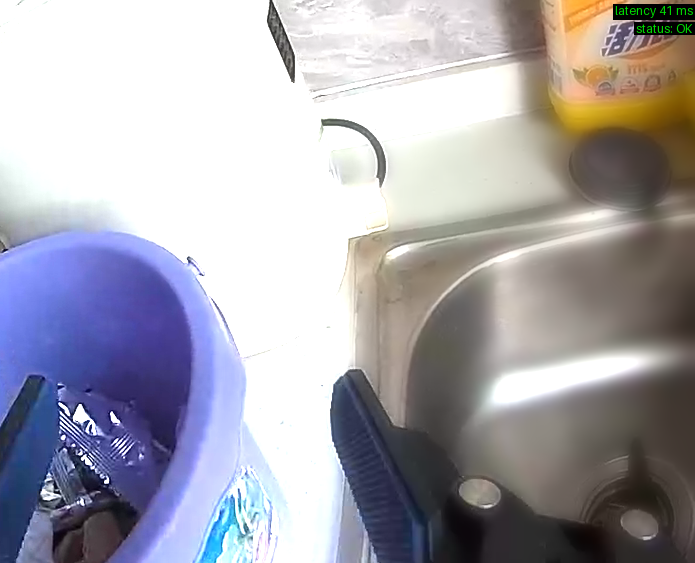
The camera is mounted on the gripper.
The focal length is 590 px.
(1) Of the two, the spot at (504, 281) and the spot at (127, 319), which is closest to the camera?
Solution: the spot at (127, 319)
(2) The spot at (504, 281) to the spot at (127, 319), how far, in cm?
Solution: 26.5 cm
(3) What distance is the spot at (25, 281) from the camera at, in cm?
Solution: 24.4 cm
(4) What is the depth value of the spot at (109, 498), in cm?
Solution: 22.5 cm
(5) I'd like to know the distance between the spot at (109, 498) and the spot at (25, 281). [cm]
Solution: 11.0 cm
